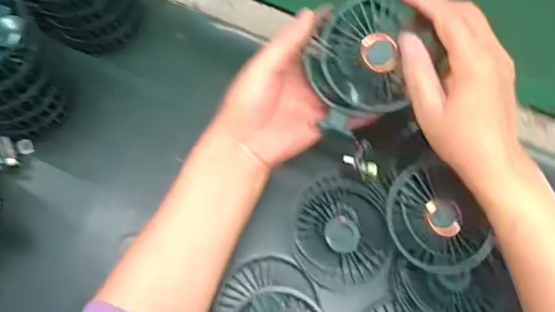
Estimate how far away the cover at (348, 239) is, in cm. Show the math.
Edges: (337, 174), (337, 291)
Real size ~ 10.4 cm
Apparent size = 291 - 174 = 117 px
Focal length ~ 530 px
Distance = focal length * real size / apparent size = 530 * 10.4 / 117 = 47.1 cm
